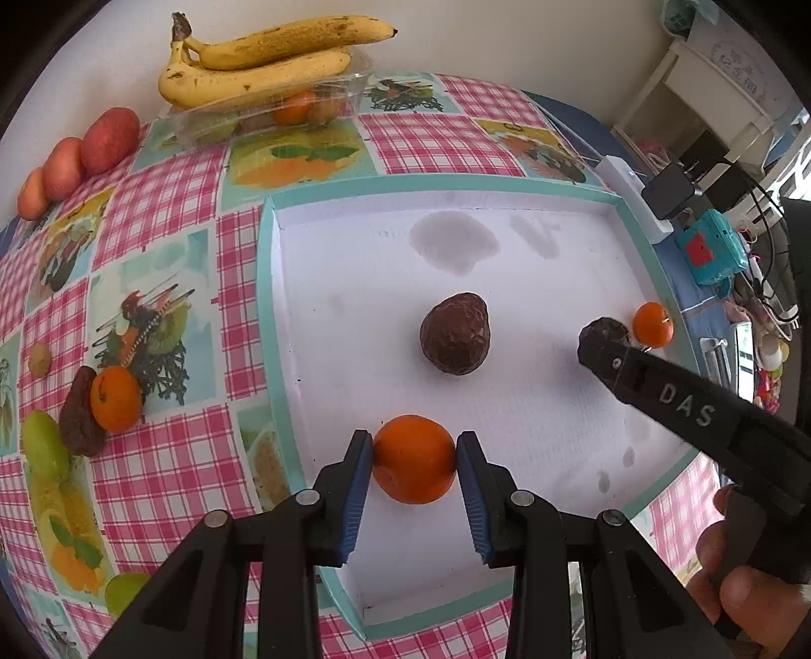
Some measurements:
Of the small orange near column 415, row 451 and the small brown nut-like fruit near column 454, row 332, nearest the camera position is the small orange.
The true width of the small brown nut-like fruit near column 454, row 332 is 0.034 m.
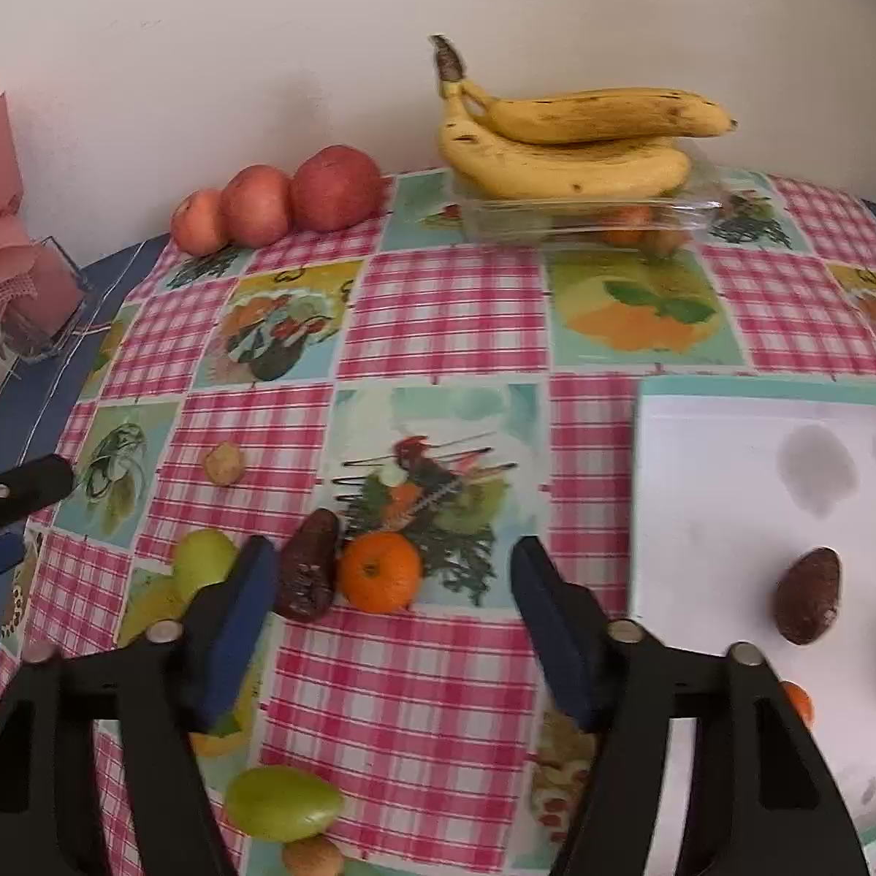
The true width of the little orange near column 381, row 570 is 0.036 m.
